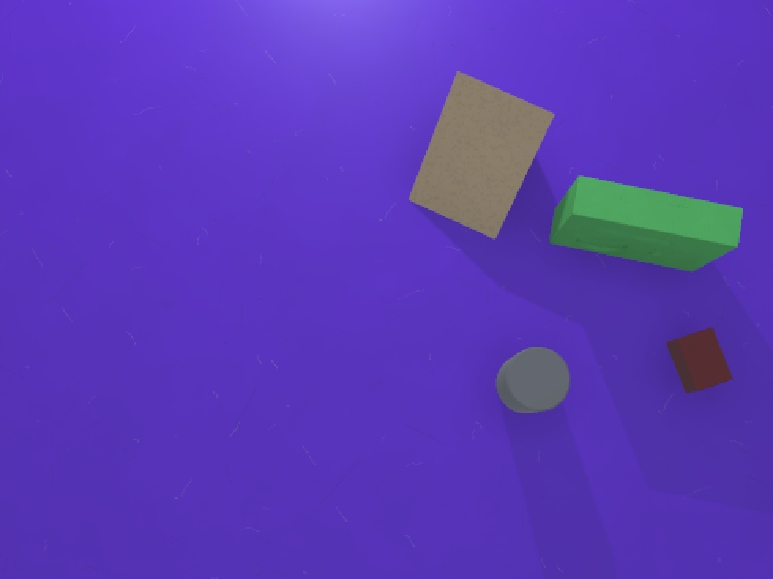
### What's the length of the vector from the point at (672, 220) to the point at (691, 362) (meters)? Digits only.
0.119

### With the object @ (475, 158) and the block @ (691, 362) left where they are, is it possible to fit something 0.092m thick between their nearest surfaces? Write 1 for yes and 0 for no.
1

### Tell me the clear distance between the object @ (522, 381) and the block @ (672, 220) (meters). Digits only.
0.096

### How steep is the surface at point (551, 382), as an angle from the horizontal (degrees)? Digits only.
0

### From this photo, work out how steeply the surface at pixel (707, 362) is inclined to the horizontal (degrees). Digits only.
0

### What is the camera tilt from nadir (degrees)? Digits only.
11

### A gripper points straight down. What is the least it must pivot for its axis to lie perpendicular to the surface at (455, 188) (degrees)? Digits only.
45

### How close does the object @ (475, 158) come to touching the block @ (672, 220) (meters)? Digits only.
0.035

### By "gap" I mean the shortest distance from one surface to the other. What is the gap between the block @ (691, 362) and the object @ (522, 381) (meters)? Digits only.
0.097

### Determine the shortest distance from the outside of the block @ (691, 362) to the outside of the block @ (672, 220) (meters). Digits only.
0.050

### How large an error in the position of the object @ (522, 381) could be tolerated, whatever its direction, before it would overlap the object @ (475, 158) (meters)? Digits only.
0.099

